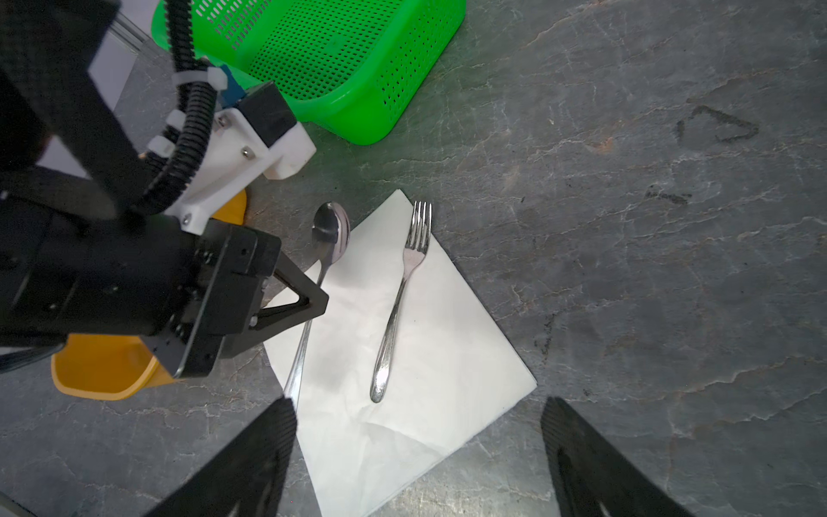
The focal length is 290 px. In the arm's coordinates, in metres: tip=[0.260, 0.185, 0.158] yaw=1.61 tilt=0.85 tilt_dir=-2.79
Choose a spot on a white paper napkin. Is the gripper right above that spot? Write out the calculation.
White paper napkin: at (461, 378)
Spot straight below the gripper: (476, 380)
Gap right in the image ≈ -0.012 m
Gap up in the image ≈ 0.002 m
Image right, in the arm's axes = (cos(yaw), sin(yaw)) = (cos(1.61), sin(1.61)) = (-0.039, 0.999)
Image up, in the arm's axes = (-sin(yaw), cos(yaw)) = (-0.999, -0.039)
Move = gap right × image right + gap up × image up = -0.012 × (-0.039, 0.999) + 0.002 × (-0.999, -0.039) = (-0.002, -0.012) m
New position = tip + move = (0.260, 0.185) + (-0.002, -0.012) = (0.258, 0.173) m
Length of the move = √((-0.002)² + (-0.012)²) = 0.012 m
Lined up (within 0.02 m)? 0.012 < 0.02, so yes
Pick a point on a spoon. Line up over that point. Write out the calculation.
Spoon: at (331, 223)
Spot straight below the gripper: (476, 380)
Gap right in the image ≈ -0.093 m
Gap up in the image ≈ 0.108 m
Image right, in the arm's axes = (cos(yaw), sin(yaw)) = (cos(1.61), sin(1.61)) = (-0.039, 0.999)
Image up, in the arm's axes = (-sin(yaw), cos(yaw)) = (-0.999, -0.039)
Move = gap right × image right + gap up × image up = -0.093 × (-0.039, 0.999) + 0.108 × (-0.999, -0.039) = (-0.104, -0.097) m
New position = tip + move = (0.260, 0.185) + (-0.104, -0.097) = (0.156, 0.088) m
Length of the move = √((-0.104)² + (-0.097)²) = 0.142 m
Lined up before moving (within 0.02 m)? 0.142 ≥ 0.02, so no
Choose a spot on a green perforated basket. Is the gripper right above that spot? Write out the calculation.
Green perforated basket: at (349, 56)
Spot straight below the gripper: (476, 380)
Gap right in the image ≈ -0.132 m
Gap up in the image ≈ 0.353 m
Image right, in the arm's axes = (cos(yaw), sin(yaw)) = (cos(1.61), sin(1.61)) = (-0.039, 0.999)
Image up, in the arm's axes = (-sin(yaw), cos(yaw)) = (-0.999, -0.039)
Move = gap right × image right + gap up × image up = -0.132 × (-0.039, 0.999) + 0.353 × (-0.999, -0.039) = (-0.347, -0.146) m
New position = tip + move = (0.260, 0.185) + (-0.347, -0.146) = (-0.087, 0.039) m
Length of the move = √((-0.347)² + (-0.146)²) = 0.376 m
Lined up (within 0.02 m)? 0.376 ≥ 0.02, so no
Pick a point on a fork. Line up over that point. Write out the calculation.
Fork: at (415, 250)
Spot straight below the gripper: (476, 380)
Gap right in the image ≈ -0.048 m
Gap up in the image ≈ 0.103 m
Image right, in the arm's axes = (cos(yaw), sin(yaw)) = (cos(1.61), sin(1.61)) = (-0.039, 0.999)
Image up, in the arm's axes = (-sin(yaw), cos(yaw)) = (-0.999, -0.039)
Move = gap right × image right + gap up × image up = -0.048 × (-0.039, 0.999) + 0.103 × (-0.999, -0.039) = (-0.101, -0.052) m
New position = tip + move = (0.260, 0.185) + (-0.101, -0.052) = (0.159, 0.133) m
Length of the move = √((-0.101)² + (-0.052)²) = 0.114 m
Lined up before moving (within 0.02 m)? 0.114 ≥ 0.02, so no
